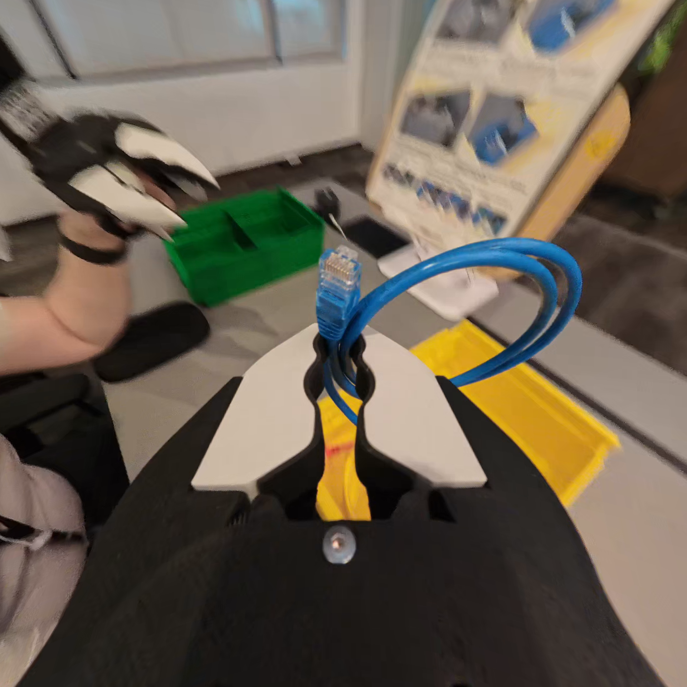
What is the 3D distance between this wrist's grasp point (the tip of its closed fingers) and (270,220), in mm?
684

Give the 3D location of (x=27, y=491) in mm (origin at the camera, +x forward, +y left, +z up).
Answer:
(373, 409, -191)

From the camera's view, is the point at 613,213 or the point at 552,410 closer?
the point at 552,410

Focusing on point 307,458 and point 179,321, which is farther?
point 179,321

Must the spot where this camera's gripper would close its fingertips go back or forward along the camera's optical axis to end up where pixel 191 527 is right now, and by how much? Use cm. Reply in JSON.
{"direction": "back", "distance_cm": 8.9}

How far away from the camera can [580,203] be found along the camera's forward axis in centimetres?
243.3

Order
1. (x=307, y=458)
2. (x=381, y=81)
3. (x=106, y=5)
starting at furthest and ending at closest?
1. (x=381, y=81)
2. (x=106, y=5)
3. (x=307, y=458)

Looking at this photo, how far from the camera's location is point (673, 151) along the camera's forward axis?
6.466 feet

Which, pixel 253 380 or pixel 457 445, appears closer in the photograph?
pixel 457 445

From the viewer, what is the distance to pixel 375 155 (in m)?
3.240

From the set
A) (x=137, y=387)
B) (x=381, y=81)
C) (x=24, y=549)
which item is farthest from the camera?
(x=381, y=81)

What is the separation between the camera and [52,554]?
35.9 cm

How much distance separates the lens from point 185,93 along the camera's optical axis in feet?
7.420

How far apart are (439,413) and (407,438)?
13mm

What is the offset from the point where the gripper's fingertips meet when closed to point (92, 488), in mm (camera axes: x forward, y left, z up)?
(331, 412, -247)

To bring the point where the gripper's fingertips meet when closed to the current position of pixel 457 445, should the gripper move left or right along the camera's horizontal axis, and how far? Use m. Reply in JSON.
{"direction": "right", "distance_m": 0.030}

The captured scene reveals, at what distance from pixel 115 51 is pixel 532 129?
2.946 meters

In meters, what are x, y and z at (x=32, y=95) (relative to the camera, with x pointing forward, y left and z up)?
(0.231, 0.250, 0.199)

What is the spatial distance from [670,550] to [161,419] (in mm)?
657

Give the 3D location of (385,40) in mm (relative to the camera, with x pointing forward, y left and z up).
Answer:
(2632, -381, 2763)

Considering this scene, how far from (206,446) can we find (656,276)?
265.1cm

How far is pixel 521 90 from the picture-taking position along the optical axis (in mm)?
364

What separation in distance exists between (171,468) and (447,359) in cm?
42.9

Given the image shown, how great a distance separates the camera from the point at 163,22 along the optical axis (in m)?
2.016

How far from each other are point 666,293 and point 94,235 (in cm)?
256.2

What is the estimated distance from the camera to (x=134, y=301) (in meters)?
0.585

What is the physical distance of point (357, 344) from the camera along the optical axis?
121mm
